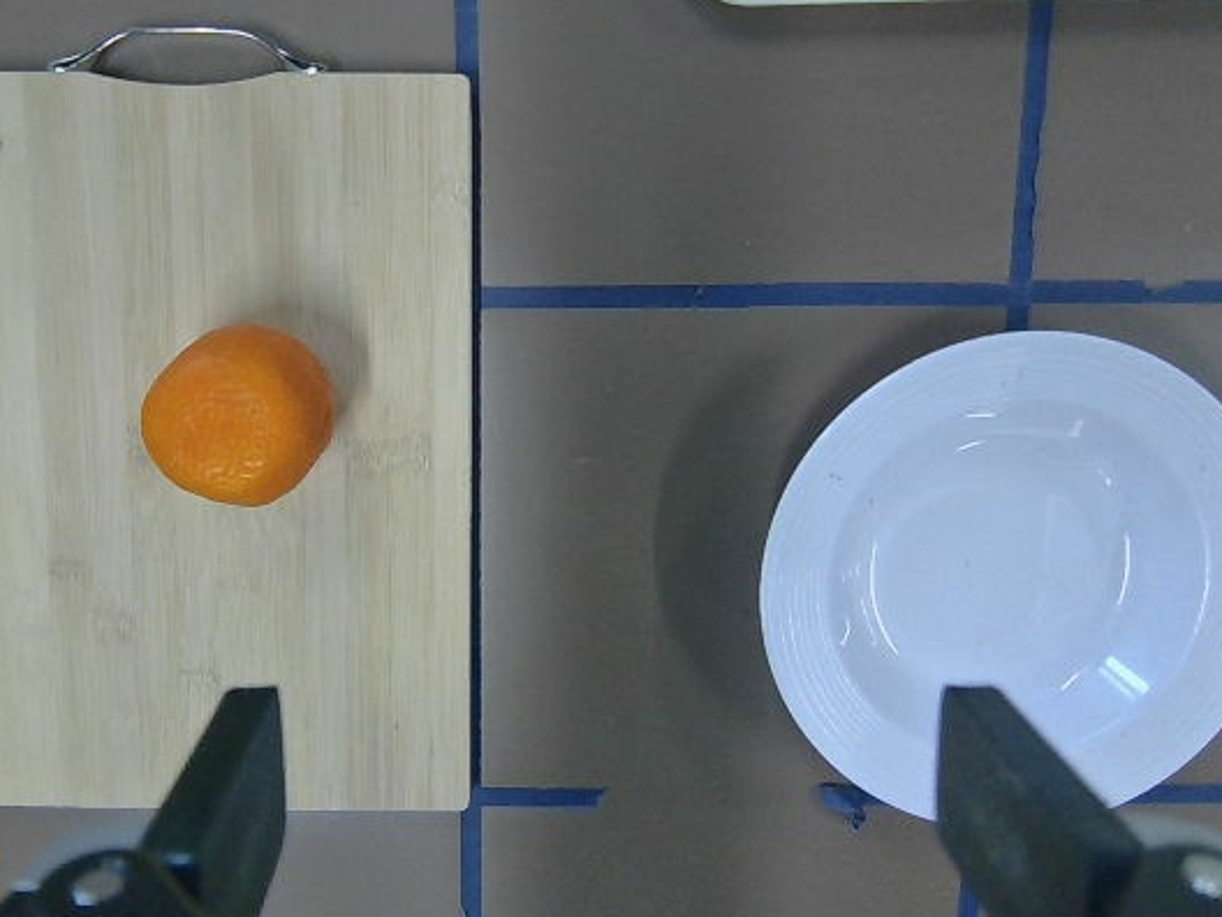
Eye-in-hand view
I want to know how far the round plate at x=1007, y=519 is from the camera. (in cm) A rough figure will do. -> 48 cm
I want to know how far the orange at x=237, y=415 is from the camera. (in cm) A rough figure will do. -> 41 cm
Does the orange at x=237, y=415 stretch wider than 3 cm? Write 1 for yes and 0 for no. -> 1
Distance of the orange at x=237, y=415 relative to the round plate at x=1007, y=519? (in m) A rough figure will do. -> 0.34 m
